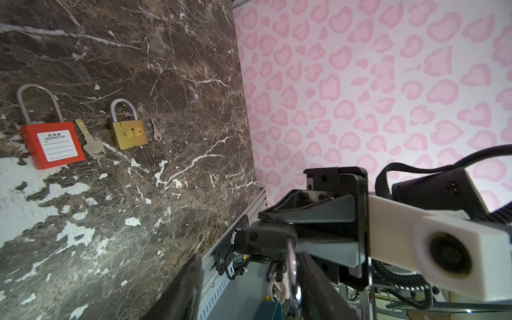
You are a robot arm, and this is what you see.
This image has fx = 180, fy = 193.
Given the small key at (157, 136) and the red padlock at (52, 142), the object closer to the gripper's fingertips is the red padlock.
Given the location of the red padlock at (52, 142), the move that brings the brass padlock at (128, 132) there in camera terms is 3.2 centimeters to the left, 2.2 centimeters down and 8.0 centimeters back.
